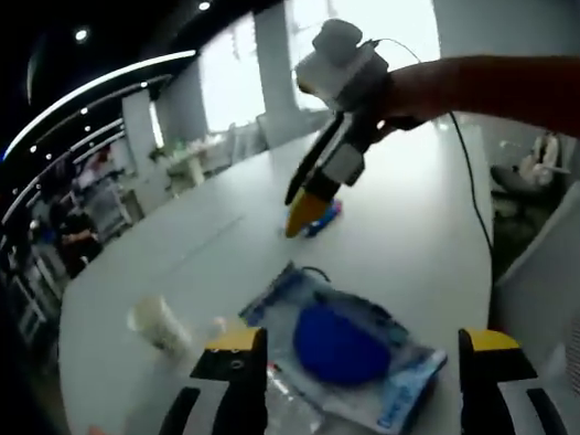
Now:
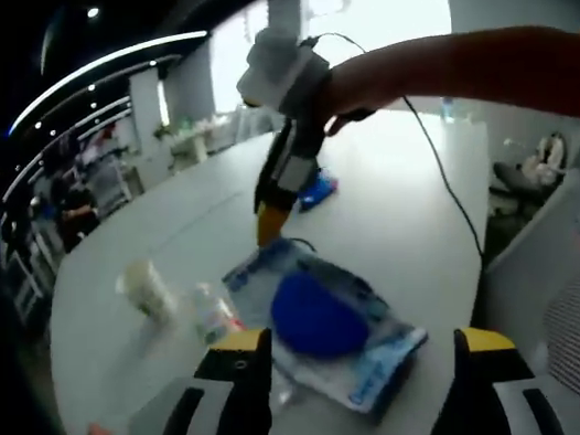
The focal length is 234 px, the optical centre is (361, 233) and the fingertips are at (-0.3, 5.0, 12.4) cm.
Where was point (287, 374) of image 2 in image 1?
[315, 405]
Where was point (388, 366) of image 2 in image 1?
[413, 389]
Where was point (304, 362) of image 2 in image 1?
[331, 391]
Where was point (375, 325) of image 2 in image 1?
[396, 350]
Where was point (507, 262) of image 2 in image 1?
[518, 275]
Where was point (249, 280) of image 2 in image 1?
[267, 314]
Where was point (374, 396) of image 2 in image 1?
[402, 419]
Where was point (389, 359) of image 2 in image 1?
[413, 383]
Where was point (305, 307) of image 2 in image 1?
[327, 337]
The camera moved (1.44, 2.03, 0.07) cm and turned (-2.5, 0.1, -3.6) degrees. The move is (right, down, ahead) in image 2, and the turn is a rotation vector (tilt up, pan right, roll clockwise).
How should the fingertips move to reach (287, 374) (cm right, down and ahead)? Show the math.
In image 1: (315, 405)
Lens distortion: large, but it mostly cancels out here
Without the rotation = (315, 405) rotated by (2.5, -0.1, 3.6) degrees = (306, 387)
Shift in x = 306 − 287 = 19 px
Pixels from centre = 306 − 361 = -55 px
Depth = (focal length × move right − pixels from centre × move ahead) / shift = (234 × 1.44 − (-55) × 0.07) / 19 = (336.96 − (-3.85)) / 19 = 340.81 / 19 = 17.9 cm
Right of the camera ≈ -6.8 cm
Down from the camera ≈ 13.0 cm
From the fingertips = (right, down, depth) − fingertips = (-6.8, 13.0, 17.9) − (-0.3, 5.0, 12.4) = (-6.5, 8.0, 5.5) cm
Would the fingertips close on that exact spot? no
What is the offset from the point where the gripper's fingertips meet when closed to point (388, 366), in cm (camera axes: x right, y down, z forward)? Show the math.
In image 1: (413, 389)
Lens distortion: too large to triangulate
Depth ≈ 18.2 cm
Right of the camera ≈ 2.4 cm
Down from the camera ≈ 11.7 cm
From the fingertips = (right, down, depth) − fingertips = (2.4, 11.7, 18.2) − (-0.3, 5.0, 12.4) = (2.7, 6.7, 5.8) cm
Would the fingertips close on that exact spot? no
